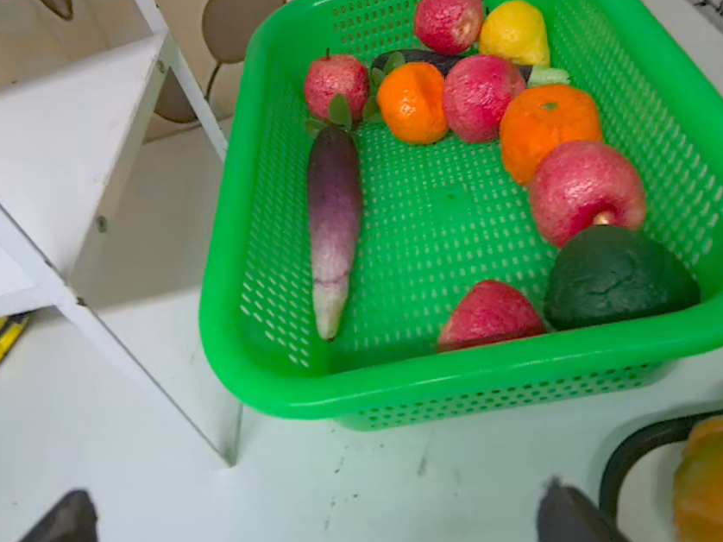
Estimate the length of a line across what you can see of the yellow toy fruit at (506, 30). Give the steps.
True size ≈ 4.9 cm
Endpoints: (481, 29), (546, 34)
Apparent size = √((546 - 481)² + (34 - 29)²) = 65 px
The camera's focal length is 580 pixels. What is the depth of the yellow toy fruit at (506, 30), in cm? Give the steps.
Depth = focal length · true size / apparent size = 580 · 4.9 / 65 = 43.7 cm
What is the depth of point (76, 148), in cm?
30.5
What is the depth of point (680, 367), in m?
0.292
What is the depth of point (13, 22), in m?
0.573
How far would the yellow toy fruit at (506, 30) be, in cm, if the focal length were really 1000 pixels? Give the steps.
Depth = focal length · true size / apparent size = 1000 · 4.9 / 65 = 75.4 cm
